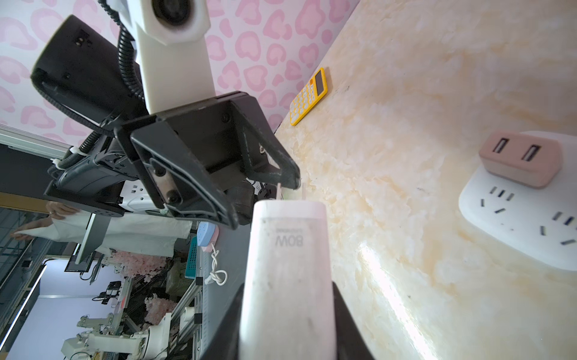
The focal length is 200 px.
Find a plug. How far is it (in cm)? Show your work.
Position in the image: (521, 158)
Endpoints: (516, 181), (524, 134)
Size in the image = sqrt((524 - 516)^2 + (181 - 134)^2) = 48 px
True size ≈ 3.9 cm
Depth = focal length * true size / size in the image = 200 * 3.9 / 48 = 16.2 cm
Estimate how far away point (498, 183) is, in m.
0.195
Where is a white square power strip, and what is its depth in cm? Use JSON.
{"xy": [523, 215], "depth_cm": 17.6}
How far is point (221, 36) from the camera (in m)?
0.533
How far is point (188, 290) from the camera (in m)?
0.810
